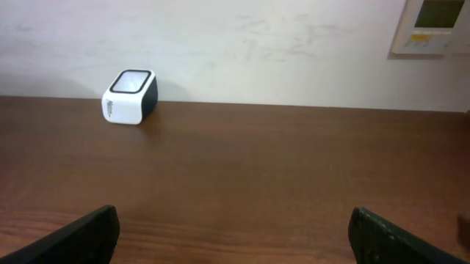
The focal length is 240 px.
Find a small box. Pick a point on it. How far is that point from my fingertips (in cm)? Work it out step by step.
Where the fingertips would meet: pixel (232, 218), depth ≈ 9.5 cm
Small box: pixel (130, 97), depth ≈ 49.7 cm
Forward = object depth - fingertip depth = 49.7 - 9.5 = 40.2 cm
Right of the fingertips ≈ -21.4 cm
Down from the fingertips ≈ -10.6 cm
Distance = √(forward² + right² + down²) = √(40.2² + (-21.4)² + (-10.6)²) = 46.8 cm
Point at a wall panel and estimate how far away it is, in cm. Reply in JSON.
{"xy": [433, 26], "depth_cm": 50.3}
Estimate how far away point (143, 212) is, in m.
0.310
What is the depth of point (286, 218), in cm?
30.5
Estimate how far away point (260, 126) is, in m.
0.520
